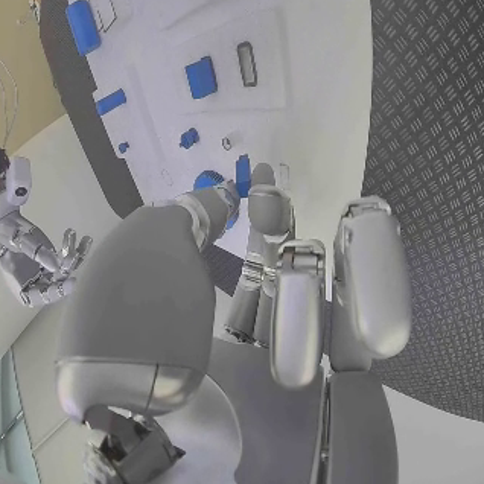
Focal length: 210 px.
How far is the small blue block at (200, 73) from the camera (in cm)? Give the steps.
True span: about 2.0 cm
Edge pixels: (198, 62), (205, 94)
Span in the image = sqrt((205 - 198)^2 + (94 - 62)^2) = 33 px
Distance from the camera = focal length * true span / span in the image = 210 * 2.0 / 33 = 12.7 cm
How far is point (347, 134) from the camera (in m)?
0.11
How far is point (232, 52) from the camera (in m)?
0.12
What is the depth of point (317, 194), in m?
0.14
